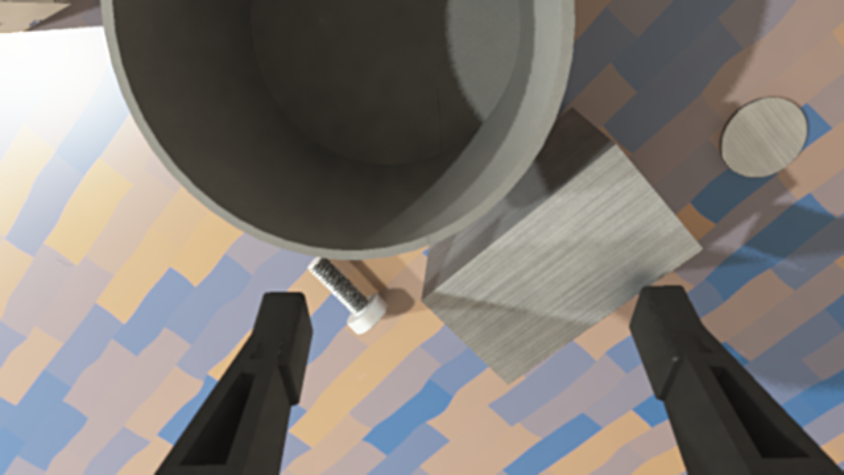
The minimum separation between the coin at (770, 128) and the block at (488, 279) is 3 centimeters.
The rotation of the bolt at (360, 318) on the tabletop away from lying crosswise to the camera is 49 degrees.
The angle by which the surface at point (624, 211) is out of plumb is 90 degrees.
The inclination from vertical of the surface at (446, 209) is 1 degree.
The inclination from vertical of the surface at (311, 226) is 1 degree.
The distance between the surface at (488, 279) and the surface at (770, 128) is 11 centimeters.
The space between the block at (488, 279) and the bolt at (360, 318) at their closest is 3 centimeters.
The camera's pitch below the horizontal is 67 degrees.
